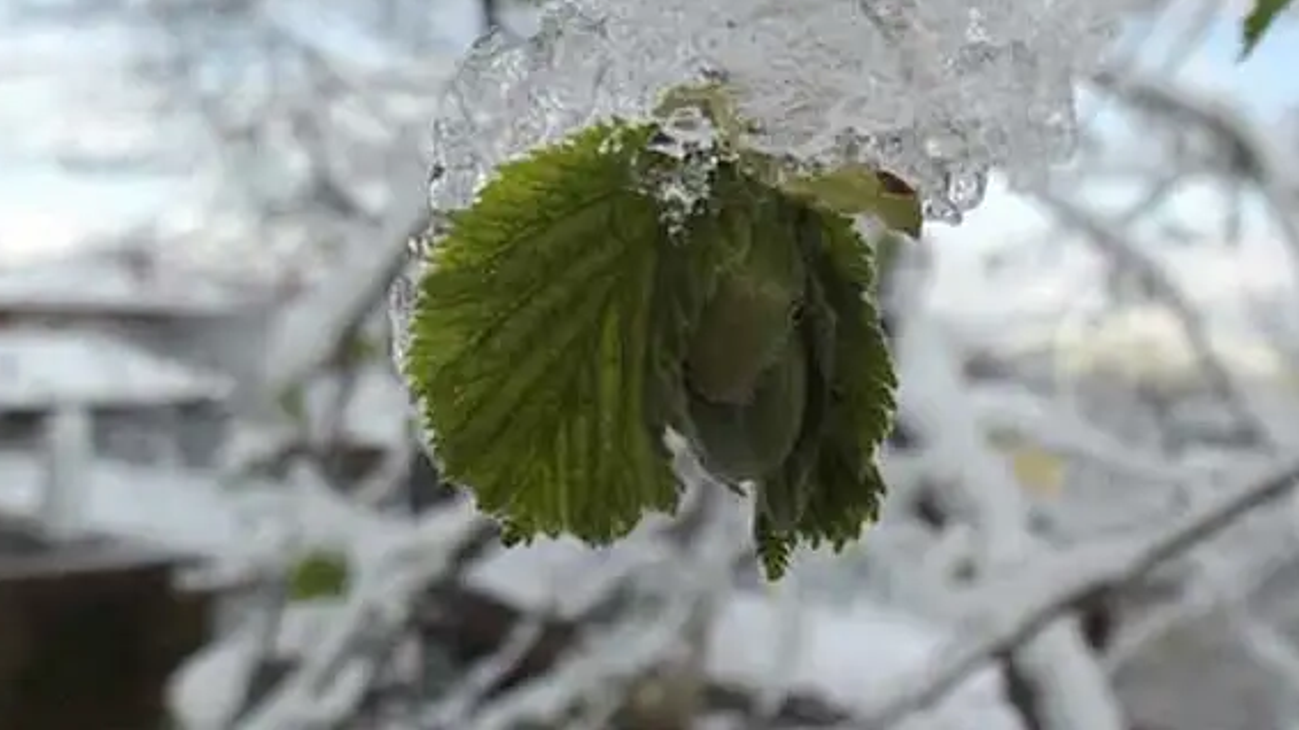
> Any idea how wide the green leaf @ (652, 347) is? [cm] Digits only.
3.6
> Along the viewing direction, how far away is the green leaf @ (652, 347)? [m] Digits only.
0.218
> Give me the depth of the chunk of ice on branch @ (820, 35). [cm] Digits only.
21.5
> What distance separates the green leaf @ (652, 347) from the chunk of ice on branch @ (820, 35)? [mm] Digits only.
27
